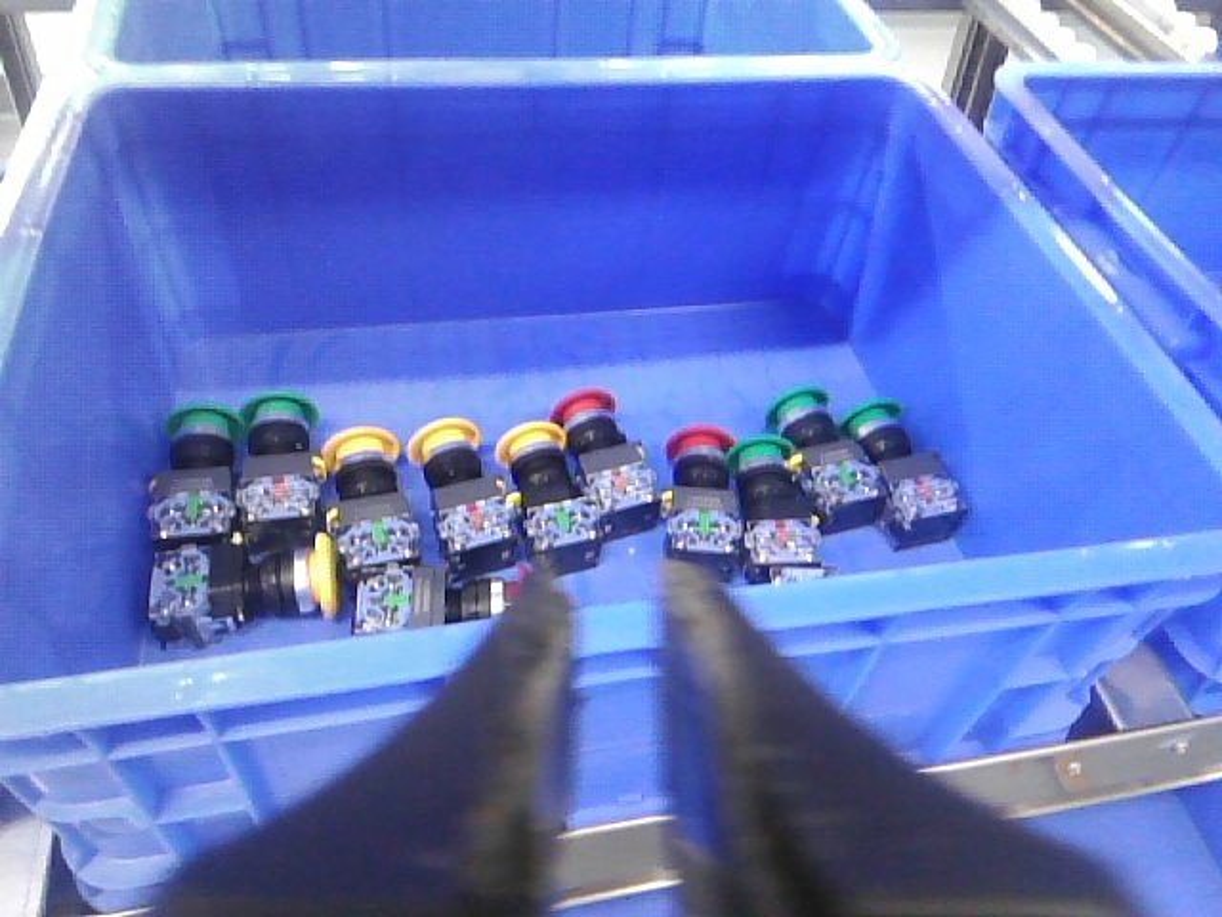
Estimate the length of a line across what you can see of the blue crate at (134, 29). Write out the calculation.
Physical size ≈ 42.3 cm
Edge pixels: (94, 32), (886, 32)
Size in the image = 886 − 94 = 792 px
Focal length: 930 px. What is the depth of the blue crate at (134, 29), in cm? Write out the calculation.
Depth = focal length × physical size ÷ size in the image = 930 × 42.3 ÷ 792 = 49.7 cm
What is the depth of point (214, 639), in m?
0.415
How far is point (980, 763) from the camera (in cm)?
39.4
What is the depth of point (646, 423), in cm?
53.3
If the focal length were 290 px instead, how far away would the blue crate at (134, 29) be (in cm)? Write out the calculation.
Depth = focal length × physical size ÷ size in the image = 290 × 42.3 ÷ 792 = 15.5 cm
